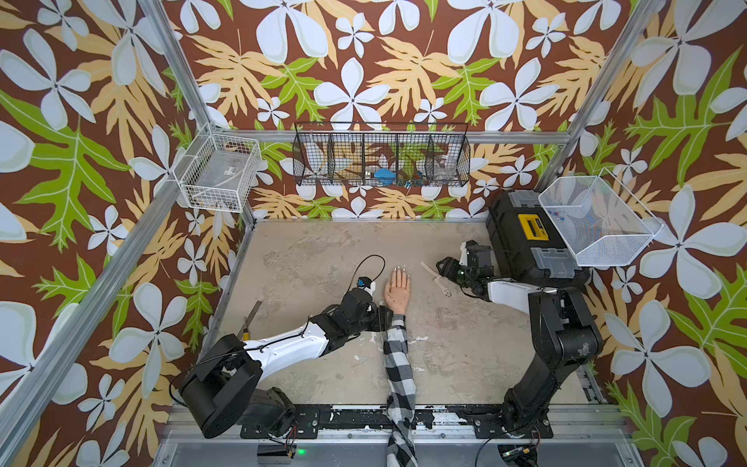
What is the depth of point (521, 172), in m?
1.090
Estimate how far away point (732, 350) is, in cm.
52.0
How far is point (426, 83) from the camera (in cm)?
83.8
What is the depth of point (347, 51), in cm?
76.9
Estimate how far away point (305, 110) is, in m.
0.902
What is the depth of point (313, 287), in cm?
102.7
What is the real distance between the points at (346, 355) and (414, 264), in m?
0.421
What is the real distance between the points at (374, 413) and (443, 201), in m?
0.824
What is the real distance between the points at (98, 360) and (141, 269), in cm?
20.4
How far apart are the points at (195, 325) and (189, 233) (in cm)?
28.8
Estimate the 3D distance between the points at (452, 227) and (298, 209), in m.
0.668
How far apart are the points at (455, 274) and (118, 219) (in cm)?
85.9
